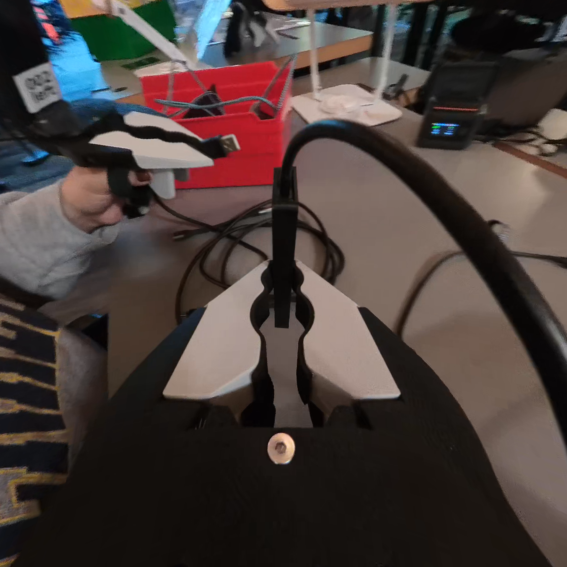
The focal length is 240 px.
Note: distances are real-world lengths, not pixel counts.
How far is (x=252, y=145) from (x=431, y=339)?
1.007ft

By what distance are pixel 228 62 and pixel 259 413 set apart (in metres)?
0.849

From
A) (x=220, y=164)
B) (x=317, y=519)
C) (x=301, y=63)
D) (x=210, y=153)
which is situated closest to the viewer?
(x=317, y=519)

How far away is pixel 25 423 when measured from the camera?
0.164m

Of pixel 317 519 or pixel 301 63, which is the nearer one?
pixel 317 519

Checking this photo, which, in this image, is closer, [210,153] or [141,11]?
[210,153]

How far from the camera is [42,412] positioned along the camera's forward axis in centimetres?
17.8

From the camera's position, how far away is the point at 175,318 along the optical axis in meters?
0.248

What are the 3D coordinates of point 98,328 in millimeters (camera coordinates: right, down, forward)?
(-276, 67, 355)

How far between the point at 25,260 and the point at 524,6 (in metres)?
2.142

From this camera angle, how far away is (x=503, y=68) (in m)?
0.418

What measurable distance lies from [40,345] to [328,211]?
1.115 ft

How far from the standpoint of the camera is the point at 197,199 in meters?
0.371

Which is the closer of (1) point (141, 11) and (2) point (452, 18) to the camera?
(1) point (141, 11)

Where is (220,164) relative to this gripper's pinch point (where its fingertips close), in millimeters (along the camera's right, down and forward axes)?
(-90, -156, 187)

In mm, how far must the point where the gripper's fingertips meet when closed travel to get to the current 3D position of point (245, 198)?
240

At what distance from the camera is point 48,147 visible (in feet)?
0.674

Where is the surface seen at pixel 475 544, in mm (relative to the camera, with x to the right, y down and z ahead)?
(31, 42, 38)

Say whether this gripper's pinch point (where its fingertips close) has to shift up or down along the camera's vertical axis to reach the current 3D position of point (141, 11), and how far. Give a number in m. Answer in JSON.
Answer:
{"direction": "up", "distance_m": 0.848}

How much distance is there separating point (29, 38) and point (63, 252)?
7.54 inches

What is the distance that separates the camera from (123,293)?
10.85 inches

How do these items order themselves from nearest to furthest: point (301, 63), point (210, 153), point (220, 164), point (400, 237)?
point (210, 153), point (400, 237), point (220, 164), point (301, 63)

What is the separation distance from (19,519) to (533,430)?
326 mm

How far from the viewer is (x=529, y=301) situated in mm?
42

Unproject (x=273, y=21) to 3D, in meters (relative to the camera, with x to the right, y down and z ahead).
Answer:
(-0.037, -0.986, 0.896)

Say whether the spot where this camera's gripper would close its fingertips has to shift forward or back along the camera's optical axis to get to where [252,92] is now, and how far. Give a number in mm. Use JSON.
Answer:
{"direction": "forward", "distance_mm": 274}

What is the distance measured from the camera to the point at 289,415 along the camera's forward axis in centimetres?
18.7
